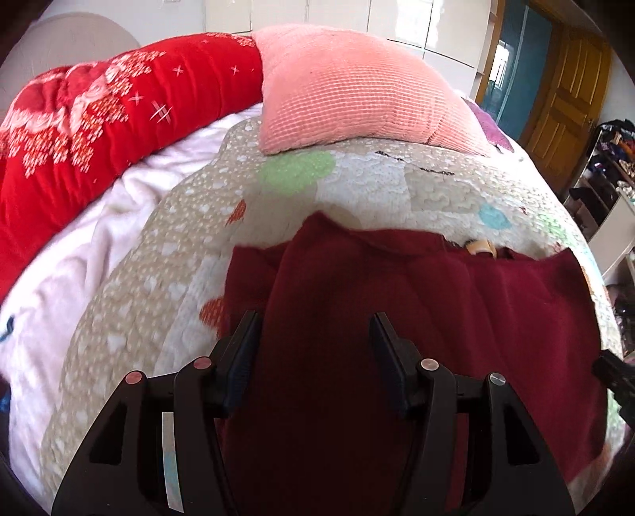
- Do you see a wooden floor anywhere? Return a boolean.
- False
- If I'm looking through this camera, how far away is the pink pillow at (357,91)? Use a full sentence.
- The distance from the camera to the pink pillow at (357,91) comes out to 0.256 metres.
- Where in the image do you see the dark red garment, and how far from the camera (in metres)?
- (496,310), 0.143 metres
- How far is the point at (132,325) away from the heart-patterned quilt at (397,191)? Answer in a sentence.
- Taking depth into account, the point at (132,325) and the heart-patterned quilt at (397,191) are 0.287 metres apart.
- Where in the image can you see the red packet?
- I'd need a view that shows the red packet, and this one doesn't.
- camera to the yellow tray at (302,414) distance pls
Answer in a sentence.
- This image doesn't seem to have a yellow tray in it.
